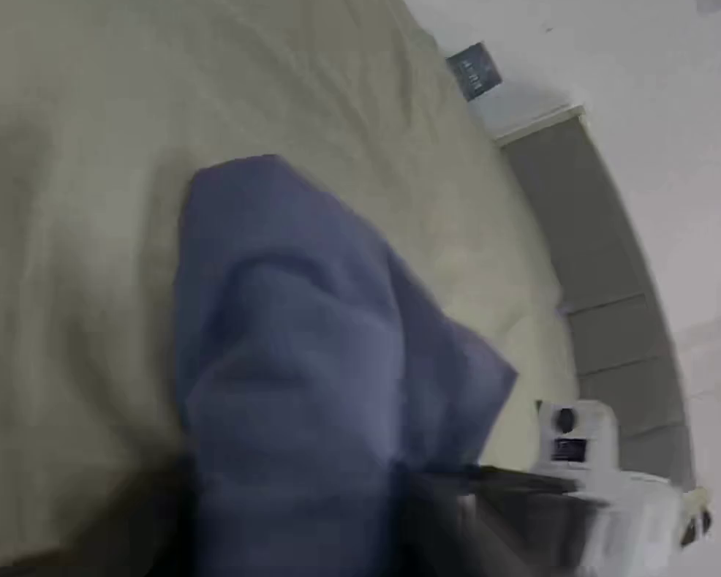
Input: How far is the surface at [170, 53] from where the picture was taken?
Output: Roughly 12.9 cm
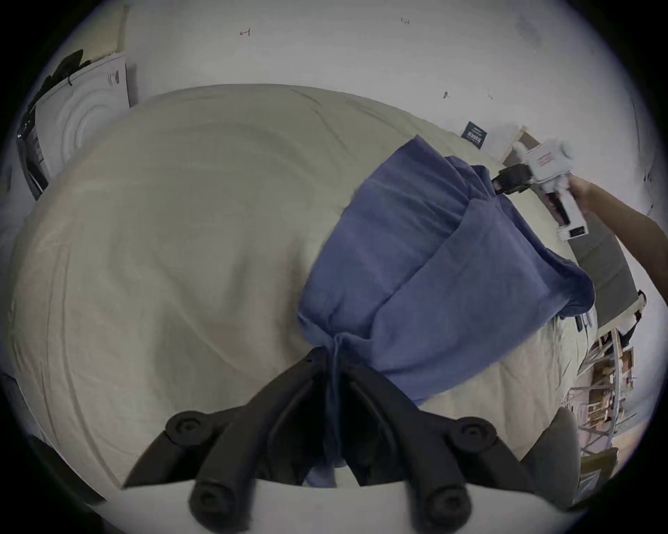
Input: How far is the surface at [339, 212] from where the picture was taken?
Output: Roughly 17.6 cm
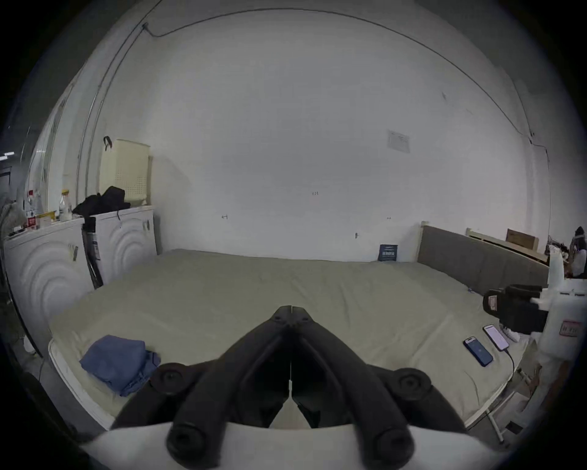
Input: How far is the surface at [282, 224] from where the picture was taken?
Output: Roughly 121.6 cm
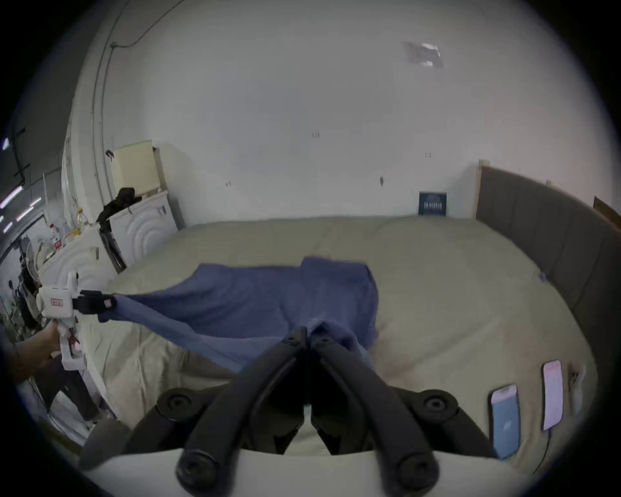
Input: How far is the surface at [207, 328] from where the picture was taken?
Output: Roughly 35.0 cm
